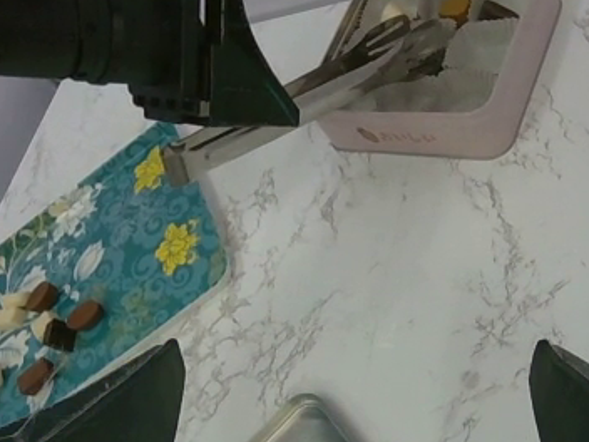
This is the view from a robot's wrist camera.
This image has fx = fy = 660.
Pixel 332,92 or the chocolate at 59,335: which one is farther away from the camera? The chocolate at 59,335
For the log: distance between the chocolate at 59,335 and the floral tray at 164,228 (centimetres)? 14.5 centimeters
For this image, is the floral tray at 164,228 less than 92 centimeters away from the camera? Yes
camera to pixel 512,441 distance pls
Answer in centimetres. 39.6 centimeters
